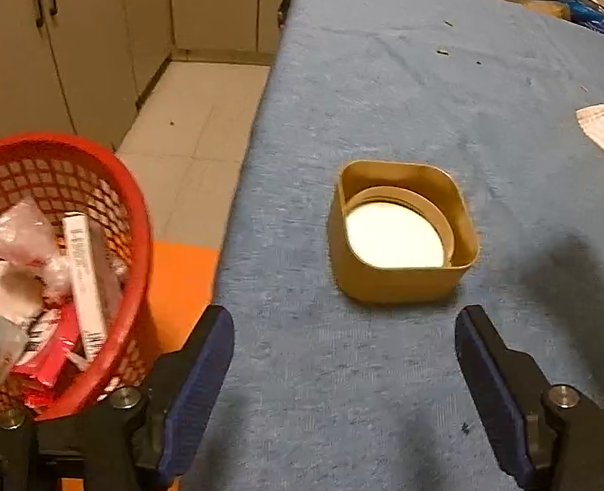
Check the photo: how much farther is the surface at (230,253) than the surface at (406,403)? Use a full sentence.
The additional distance from the camera to the surface at (230,253), beyond the surface at (406,403), is 3.9 centimetres.
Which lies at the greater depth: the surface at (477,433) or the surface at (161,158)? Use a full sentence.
When the surface at (477,433) and the surface at (161,158) are compared by camera distance, the farther is the surface at (161,158).
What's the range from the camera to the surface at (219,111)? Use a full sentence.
Measured from the camera, the surface at (219,111) is 142.5 centimetres away.
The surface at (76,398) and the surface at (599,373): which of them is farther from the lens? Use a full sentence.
Of the pair the surface at (76,398) and the surface at (599,373), the one farther out is the surface at (599,373).
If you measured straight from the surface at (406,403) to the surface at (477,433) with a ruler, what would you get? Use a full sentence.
The distance of the surface at (406,403) from the surface at (477,433) is about 3.5 centimetres.
